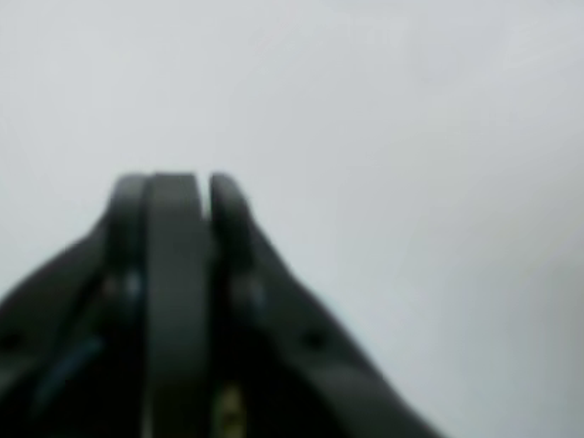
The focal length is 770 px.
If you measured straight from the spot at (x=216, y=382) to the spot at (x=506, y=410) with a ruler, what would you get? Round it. 10 centimetres
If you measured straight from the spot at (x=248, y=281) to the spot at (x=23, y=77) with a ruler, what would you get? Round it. 12 centimetres
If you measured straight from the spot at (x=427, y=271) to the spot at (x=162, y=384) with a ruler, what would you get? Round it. 10 centimetres
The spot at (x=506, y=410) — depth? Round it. 18 centimetres
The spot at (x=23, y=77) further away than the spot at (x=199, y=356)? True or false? true
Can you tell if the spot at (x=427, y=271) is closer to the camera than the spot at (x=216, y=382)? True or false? false
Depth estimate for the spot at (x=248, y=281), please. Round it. 10 centimetres
